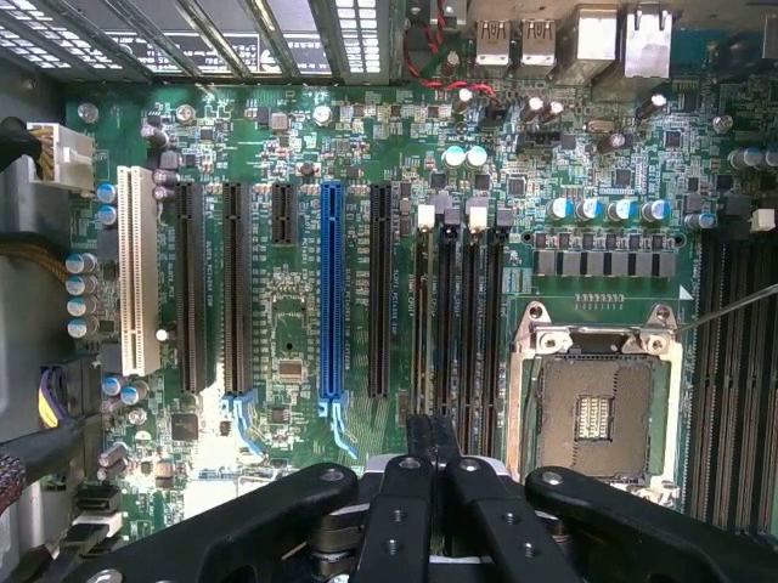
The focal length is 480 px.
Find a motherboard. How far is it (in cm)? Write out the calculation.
Pixel: (331, 264)
Edge pixels: (72, 312), (697, 299)
Size in pixels = √((697 − 72)² + (312 − 299)²) = 625 px
True size ≈ 26.6 cm
Depth = focal length × true size / size in pixels = 480 × 26.6 / 625 = 20.4 cm
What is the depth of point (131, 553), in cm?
7.5
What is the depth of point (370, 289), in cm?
20.4
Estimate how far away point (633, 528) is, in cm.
8.6
